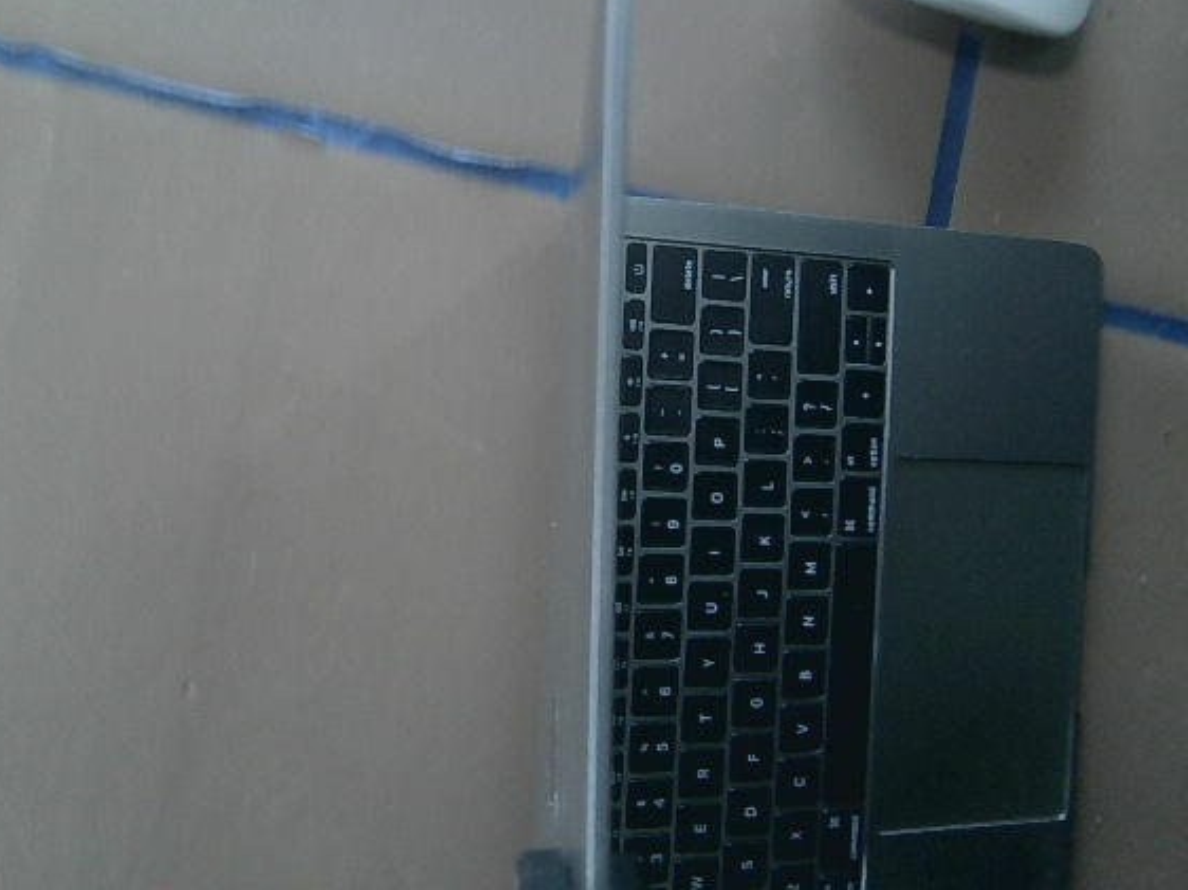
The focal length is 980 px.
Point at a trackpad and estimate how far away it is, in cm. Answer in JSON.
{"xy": [984, 550], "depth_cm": 35.2}
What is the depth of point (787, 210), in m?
0.362
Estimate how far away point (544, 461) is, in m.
0.351
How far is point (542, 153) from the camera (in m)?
0.350
